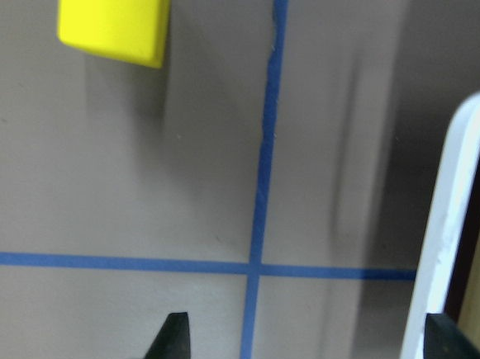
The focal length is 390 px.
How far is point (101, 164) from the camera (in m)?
0.271
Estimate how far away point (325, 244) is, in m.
0.316
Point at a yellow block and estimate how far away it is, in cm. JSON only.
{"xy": [125, 30], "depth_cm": 20.7}
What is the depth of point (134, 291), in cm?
29.8
